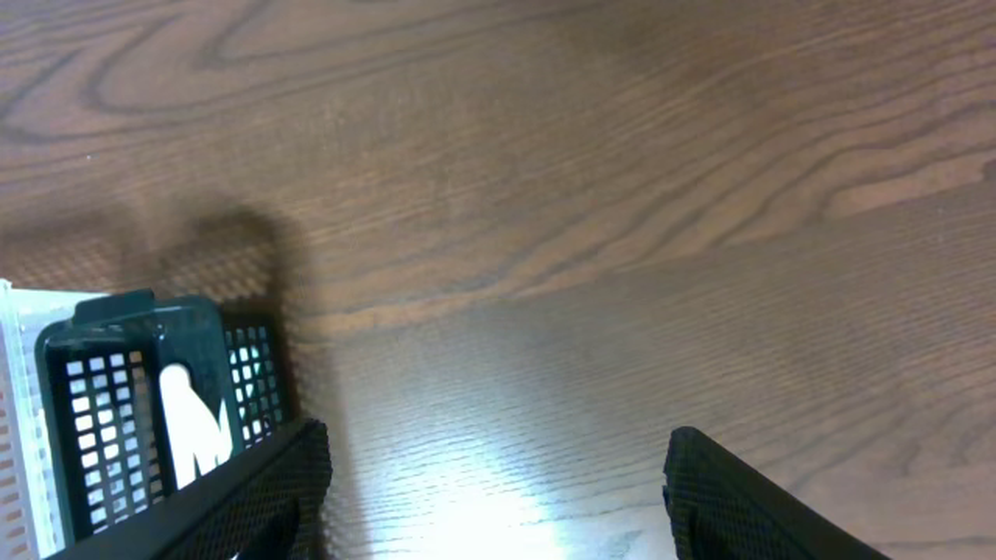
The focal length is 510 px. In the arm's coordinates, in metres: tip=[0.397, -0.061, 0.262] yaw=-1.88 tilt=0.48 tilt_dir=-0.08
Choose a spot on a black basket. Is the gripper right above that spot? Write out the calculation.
Black basket: at (105, 350)
Going straight down, the gripper lands at: (539, 340)
Error right in the picture: about -0.307 m
Error up in the picture: about -0.008 m
Picture right, in the arm's axes = (cos(yaw), sin(yaw)) = (cos(-1.88), sin(-1.88)) = (-0.304, -0.953)
Picture up, in the arm's axes = (-sin(yaw), cos(yaw)) = (0.953, -0.304)
Move = error right * picture right + error up * picture up = -0.307 * (-0.304, -0.953) + (-0.008) * (0.953, -0.304) = (0.086, 0.295) m
New position = tip + move = (0.397, -0.061) + (0.086, 0.295) = (0.483, 0.234) m
Length of the move = sqrt(0.086^2 + 0.295^2) = 0.307 m
Lined up (within 0.02 m)? 0.307 >= 0.02, so no
